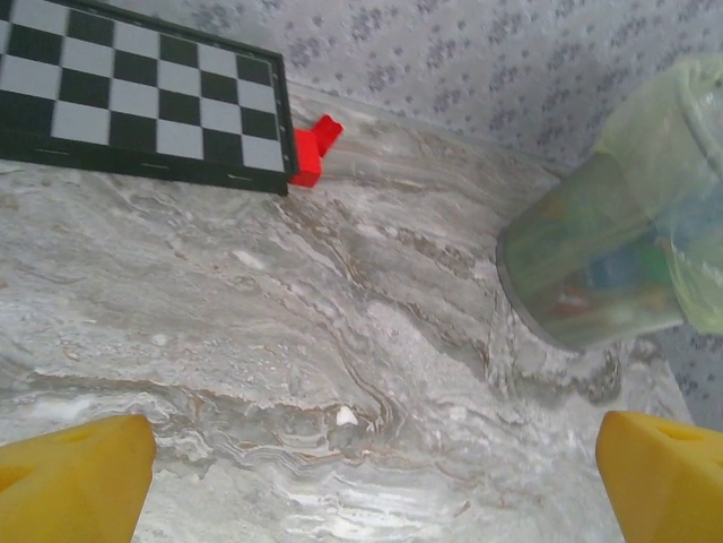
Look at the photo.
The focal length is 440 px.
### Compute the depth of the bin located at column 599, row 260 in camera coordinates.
That's 18.9 inches.

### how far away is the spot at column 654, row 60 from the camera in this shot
It's 26.3 inches away.

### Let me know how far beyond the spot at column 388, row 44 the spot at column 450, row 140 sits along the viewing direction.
The spot at column 450, row 140 is 4.6 inches farther back.

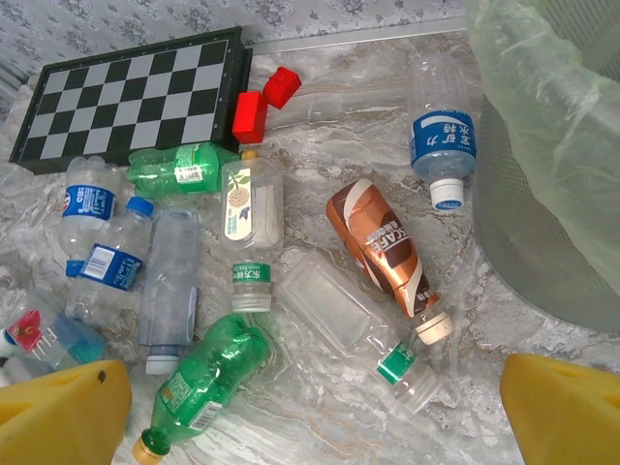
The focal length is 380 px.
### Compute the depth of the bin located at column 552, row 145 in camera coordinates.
That's 4.4 inches.

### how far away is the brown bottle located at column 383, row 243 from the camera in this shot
It's 13.5 inches away.

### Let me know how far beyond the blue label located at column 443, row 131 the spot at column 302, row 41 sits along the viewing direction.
The spot at column 302, row 41 is 7.2 inches farther back.

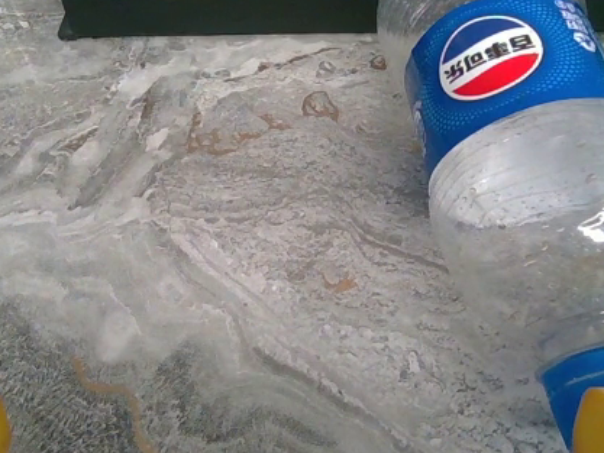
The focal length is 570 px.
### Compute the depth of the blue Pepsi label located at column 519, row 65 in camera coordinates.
That's 5.6 inches.

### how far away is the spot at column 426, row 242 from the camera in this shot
It's 7.0 inches away.

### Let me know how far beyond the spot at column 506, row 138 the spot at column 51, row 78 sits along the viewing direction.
The spot at column 51, row 78 is 3.3 inches farther back.

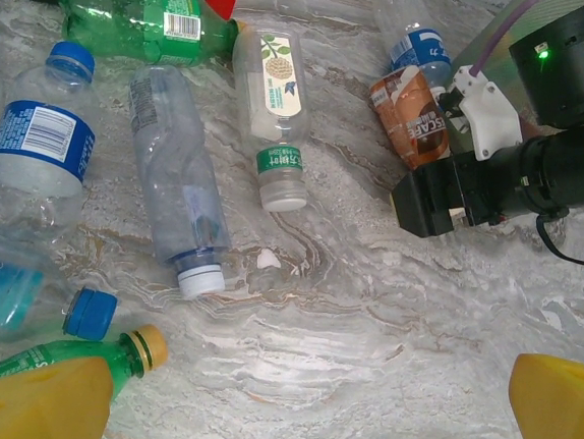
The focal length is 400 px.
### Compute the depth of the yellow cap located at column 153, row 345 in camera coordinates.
That's 10.4 inches.

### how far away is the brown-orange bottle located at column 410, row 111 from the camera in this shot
It's 16.0 inches away.

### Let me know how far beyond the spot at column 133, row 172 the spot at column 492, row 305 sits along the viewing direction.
The spot at column 492, row 305 is 4.1 inches farther back.

